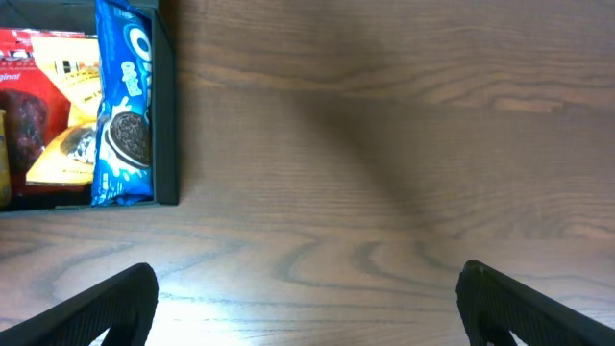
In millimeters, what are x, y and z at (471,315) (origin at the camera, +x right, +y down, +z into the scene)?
(46, 40, 86)

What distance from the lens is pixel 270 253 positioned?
35.2 centimetres

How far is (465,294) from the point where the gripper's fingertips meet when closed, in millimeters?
47

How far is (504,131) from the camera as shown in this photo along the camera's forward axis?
1.417 ft

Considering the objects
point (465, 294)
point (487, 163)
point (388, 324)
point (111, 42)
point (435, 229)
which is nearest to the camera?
point (465, 294)

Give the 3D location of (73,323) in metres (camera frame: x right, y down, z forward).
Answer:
(-0.048, 0.032, 0.065)

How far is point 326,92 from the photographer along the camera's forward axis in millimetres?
390

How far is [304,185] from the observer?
14.54 inches

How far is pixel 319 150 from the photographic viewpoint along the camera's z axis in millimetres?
378

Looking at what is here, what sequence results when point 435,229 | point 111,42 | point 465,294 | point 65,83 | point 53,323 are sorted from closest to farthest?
1. point 53,323
2. point 465,294
3. point 111,42
4. point 65,83
5. point 435,229

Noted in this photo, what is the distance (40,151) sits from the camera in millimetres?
282

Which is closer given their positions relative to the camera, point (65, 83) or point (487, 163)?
point (65, 83)

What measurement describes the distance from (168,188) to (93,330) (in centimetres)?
24.8

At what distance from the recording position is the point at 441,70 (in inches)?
16.77

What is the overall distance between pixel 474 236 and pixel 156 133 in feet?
1.281

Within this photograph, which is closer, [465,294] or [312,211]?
[465,294]

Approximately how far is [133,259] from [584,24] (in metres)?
0.715

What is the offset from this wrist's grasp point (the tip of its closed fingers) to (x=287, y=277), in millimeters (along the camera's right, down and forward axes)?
(-19, 85, 257)

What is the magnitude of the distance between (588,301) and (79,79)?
663mm

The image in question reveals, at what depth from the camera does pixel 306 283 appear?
13.96 inches

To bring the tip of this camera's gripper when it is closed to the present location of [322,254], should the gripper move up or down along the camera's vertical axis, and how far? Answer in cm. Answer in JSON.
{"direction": "down", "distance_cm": 6.1}

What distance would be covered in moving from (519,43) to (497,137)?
15.5 cm

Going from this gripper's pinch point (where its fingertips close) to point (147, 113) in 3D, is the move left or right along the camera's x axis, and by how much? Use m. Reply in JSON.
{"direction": "left", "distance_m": 0.134}

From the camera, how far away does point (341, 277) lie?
36.3 cm

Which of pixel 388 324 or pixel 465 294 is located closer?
pixel 465 294

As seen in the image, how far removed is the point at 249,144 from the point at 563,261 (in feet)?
1.472

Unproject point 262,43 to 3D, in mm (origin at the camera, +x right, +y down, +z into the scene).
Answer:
(-52, -157, 383)
